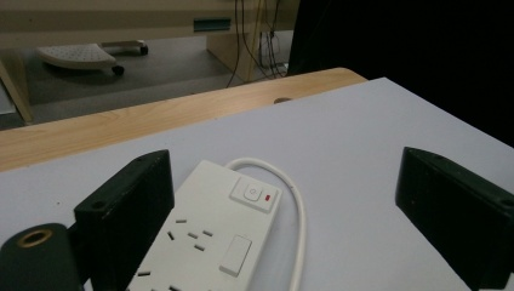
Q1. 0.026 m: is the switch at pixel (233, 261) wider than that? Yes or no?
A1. No

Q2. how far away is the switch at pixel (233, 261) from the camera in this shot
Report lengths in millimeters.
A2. 186 mm

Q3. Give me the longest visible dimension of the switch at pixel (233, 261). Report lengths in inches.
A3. 1.1 in

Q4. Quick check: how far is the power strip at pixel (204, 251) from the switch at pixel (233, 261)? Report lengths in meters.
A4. 0.022 m

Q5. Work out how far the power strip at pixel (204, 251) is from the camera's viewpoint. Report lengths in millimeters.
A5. 189 mm

